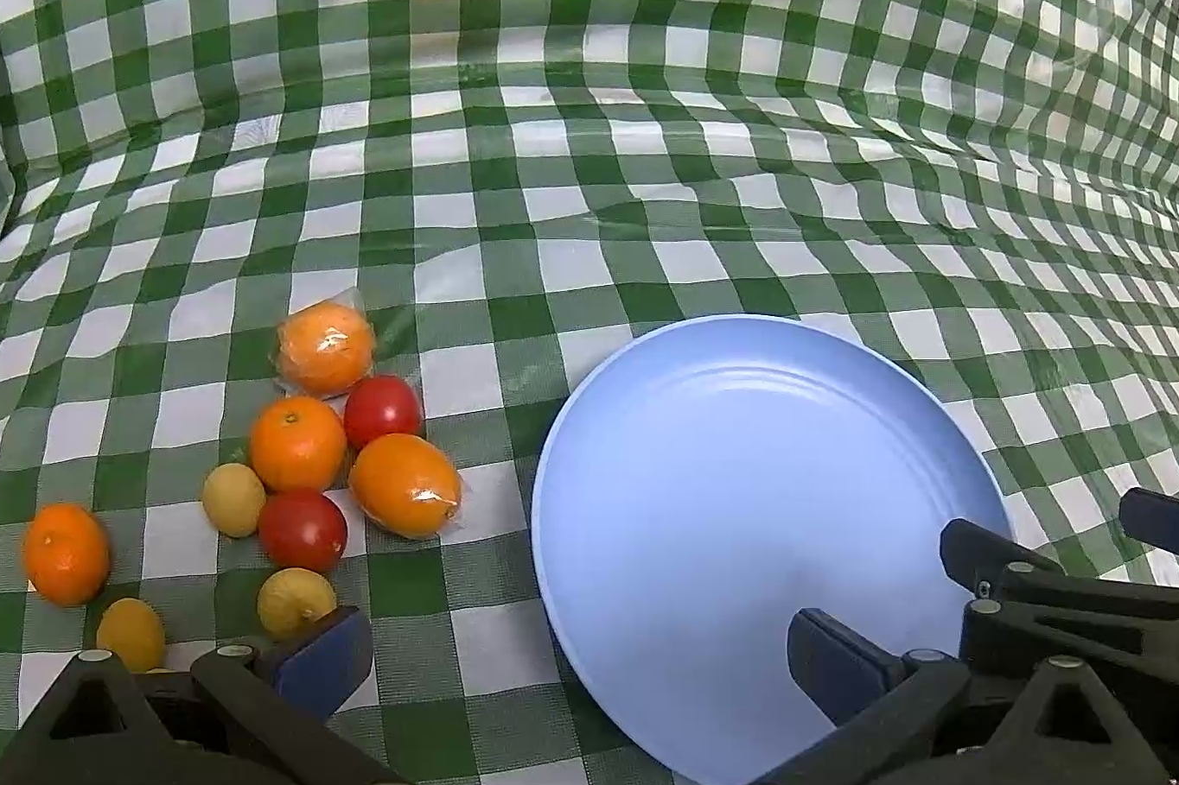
**In this gripper camera view, is the small orange fruit near (402, 479) too wide to fit between fingers that open to 0.021 metres? Write 1 for yes and 0 for no.**
1

**Relative to the round pale blue plastic plate near (738, 471), which way is the small orange fruit near (402, 479) in the photo: right or left?**
left

